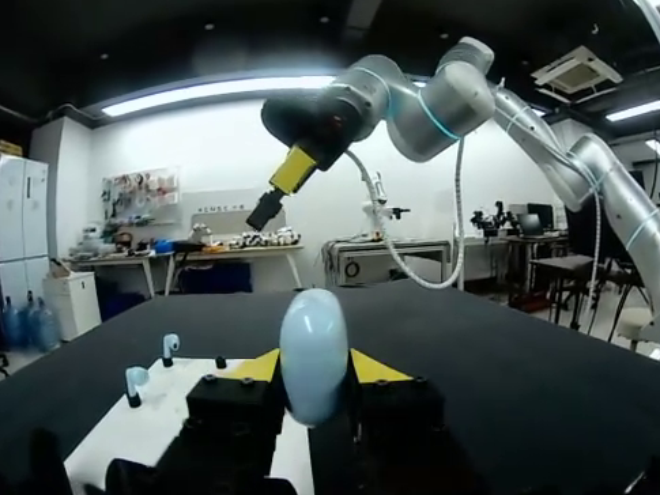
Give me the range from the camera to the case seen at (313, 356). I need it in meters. 0.084 m from the camera.
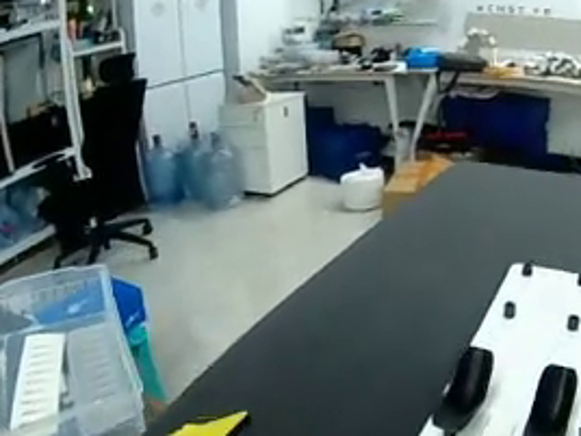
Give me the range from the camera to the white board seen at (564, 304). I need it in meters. 0.363 m from the camera.
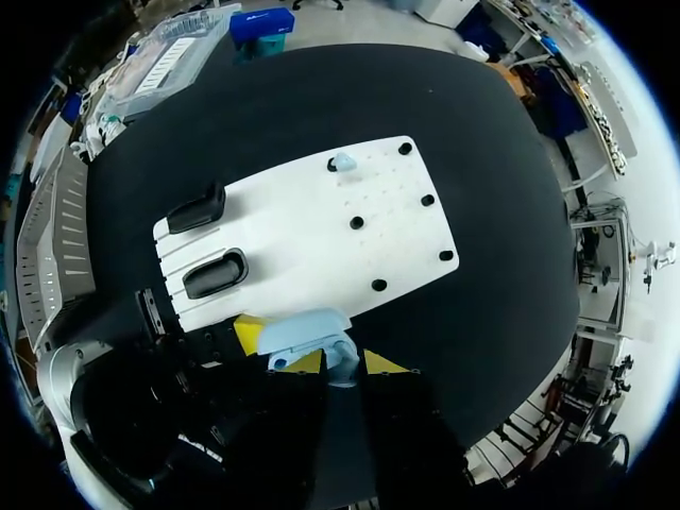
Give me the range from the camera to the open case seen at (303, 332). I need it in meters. 0.099 m from the camera.
